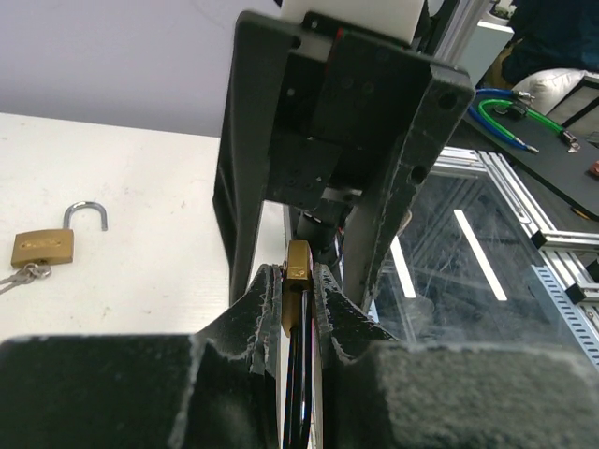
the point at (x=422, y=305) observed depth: 569 mm
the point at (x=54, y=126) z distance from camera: 670 mm
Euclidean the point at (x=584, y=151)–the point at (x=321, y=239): 994 mm
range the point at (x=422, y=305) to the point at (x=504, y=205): 385 mm
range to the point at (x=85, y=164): 621 mm
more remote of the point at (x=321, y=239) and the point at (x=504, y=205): The point at (x=504, y=205)
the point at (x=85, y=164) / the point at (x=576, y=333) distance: 859 mm
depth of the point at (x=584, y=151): 1077 mm
